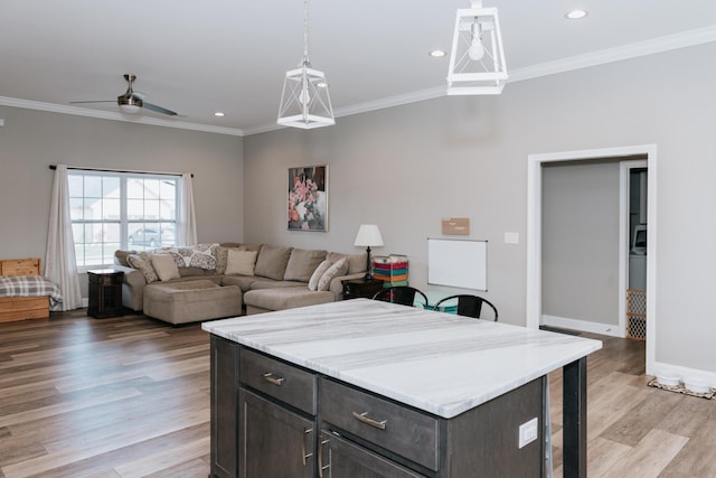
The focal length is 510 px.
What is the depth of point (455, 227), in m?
5.63
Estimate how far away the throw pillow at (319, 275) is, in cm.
631.2
